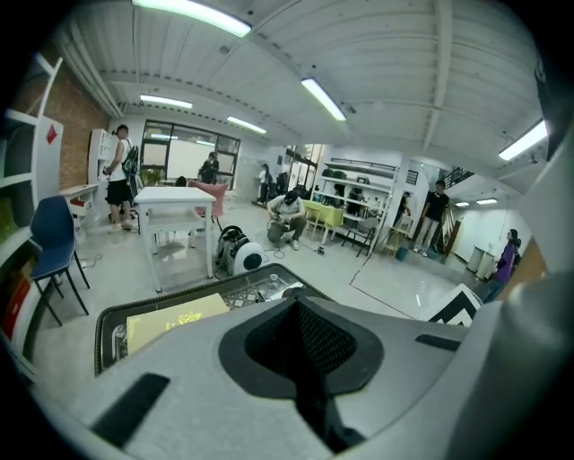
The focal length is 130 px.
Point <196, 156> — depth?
The camera is 3.73 m from point <196, 156>.
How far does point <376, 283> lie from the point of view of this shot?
Its depth is about 1.68 m.
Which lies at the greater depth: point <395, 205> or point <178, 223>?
That would be point <395, 205>.
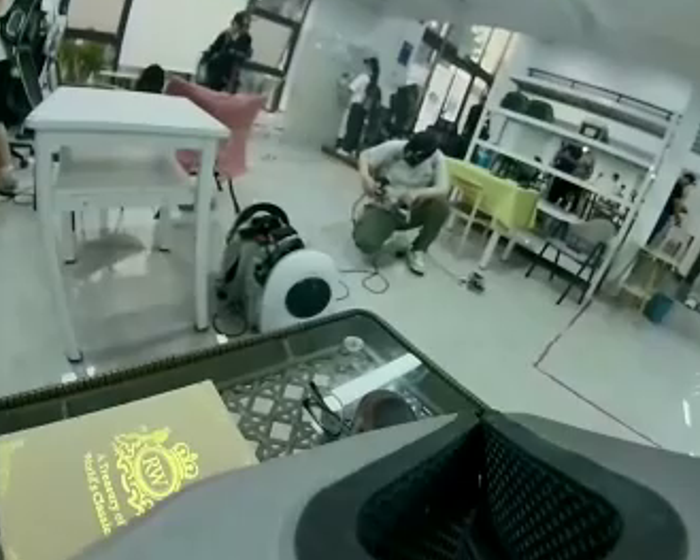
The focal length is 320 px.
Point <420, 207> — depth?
The camera is 2.08 m from point <420, 207>.
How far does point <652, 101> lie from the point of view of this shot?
Its depth is about 4.42 m.
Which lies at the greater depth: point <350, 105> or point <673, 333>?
That would be point <350, 105>.
